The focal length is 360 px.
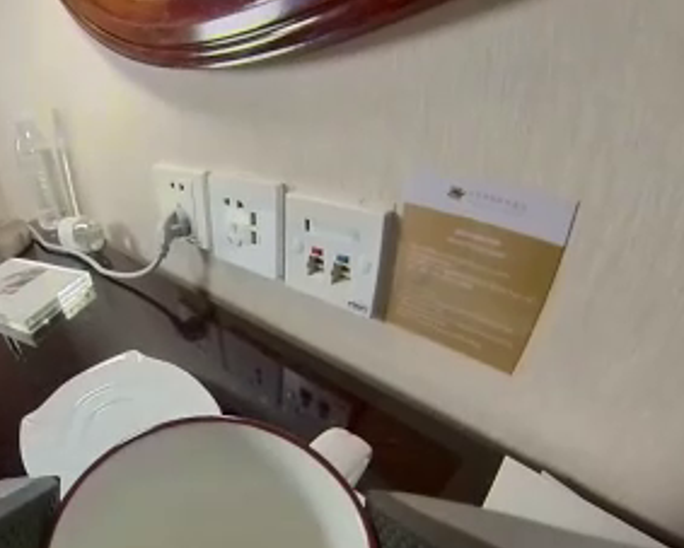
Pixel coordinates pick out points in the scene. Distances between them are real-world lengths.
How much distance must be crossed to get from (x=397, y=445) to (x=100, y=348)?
28.3 cm

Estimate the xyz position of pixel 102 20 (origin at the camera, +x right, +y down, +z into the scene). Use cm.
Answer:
(-22.8, -28.3, 29.0)

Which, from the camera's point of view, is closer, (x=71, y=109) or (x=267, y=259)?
(x=267, y=259)

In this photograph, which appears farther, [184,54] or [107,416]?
[184,54]

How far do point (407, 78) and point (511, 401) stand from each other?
0.736 feet

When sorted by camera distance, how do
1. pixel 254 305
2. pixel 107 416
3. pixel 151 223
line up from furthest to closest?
pixel 151 223 → pixel 254 305 → pixel 107 416

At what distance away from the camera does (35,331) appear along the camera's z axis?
296 millimetres

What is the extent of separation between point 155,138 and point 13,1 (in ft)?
1.75

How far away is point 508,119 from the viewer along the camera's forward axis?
20.4 centimetres

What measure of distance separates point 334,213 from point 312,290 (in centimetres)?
7.3

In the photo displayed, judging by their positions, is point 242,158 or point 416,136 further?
point 242,158

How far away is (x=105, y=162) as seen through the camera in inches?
17.24

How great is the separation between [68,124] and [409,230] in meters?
0.56

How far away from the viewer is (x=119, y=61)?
0.34 meters

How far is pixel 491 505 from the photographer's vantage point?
0.22 m

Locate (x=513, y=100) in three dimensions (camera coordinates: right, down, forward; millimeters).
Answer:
(98, -93, 198)

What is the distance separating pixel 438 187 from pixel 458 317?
8.9cm

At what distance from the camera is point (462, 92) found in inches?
8.27

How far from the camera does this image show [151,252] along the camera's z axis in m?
0.46

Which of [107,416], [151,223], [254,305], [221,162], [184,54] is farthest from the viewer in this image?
[151,223]

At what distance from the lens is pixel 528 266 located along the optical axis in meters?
0.23

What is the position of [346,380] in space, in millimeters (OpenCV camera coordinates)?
(7, 91, 317)

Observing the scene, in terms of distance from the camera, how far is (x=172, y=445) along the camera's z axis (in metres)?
0.08
